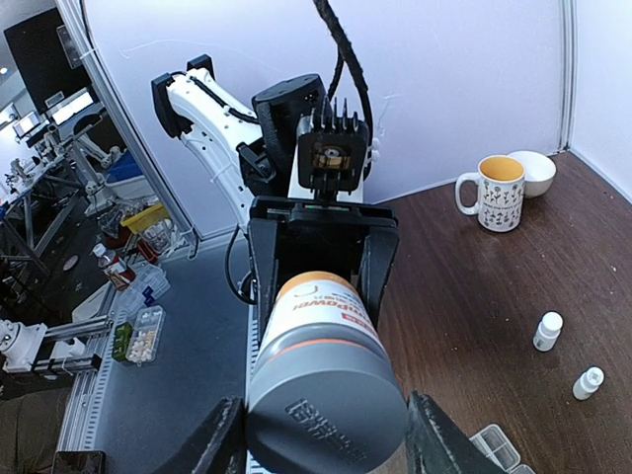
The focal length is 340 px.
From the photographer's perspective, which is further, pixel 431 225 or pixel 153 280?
pixel 153 280

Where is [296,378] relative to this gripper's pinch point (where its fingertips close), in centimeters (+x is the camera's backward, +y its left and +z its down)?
(1.0, 0.8, -1.7)

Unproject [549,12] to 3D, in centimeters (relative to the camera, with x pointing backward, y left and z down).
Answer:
(-52.2, -52.2, -50.7)

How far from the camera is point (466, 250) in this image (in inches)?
22.28

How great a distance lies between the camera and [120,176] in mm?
858

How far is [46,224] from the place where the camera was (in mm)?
3040

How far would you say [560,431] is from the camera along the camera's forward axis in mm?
297

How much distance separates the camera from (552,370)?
14.17 inches

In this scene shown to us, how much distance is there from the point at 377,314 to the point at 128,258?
909mm

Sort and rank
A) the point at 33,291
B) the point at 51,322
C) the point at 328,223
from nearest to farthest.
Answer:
the point at 328,223, the point at 51,322, the point at 33,291

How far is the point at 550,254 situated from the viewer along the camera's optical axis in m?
0.496

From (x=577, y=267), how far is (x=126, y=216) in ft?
3.704

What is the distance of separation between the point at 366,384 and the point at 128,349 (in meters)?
0.673

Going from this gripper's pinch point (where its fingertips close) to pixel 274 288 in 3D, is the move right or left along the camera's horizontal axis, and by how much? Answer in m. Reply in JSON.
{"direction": "left", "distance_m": 0.027}

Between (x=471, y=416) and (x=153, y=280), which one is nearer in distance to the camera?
(x=471, y=416)

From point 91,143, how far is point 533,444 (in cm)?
146.3

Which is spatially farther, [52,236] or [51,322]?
[52,236]

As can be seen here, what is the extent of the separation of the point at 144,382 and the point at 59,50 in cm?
74.5

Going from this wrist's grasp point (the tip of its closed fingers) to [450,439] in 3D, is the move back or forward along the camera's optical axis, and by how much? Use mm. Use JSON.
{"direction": "back", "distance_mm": 28}

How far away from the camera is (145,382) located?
0.531 metres

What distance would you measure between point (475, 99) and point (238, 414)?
772 mm

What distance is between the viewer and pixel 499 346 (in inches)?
16.44

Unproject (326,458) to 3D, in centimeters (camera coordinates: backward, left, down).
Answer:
(-8.6, -0.2, 6.8)

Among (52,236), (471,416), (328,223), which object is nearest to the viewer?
(328,223)

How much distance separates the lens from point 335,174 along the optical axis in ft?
0.590

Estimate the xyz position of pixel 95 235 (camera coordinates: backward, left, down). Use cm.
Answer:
(-290.8, 231.5, 1.1)

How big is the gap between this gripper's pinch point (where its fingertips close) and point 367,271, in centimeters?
10.7
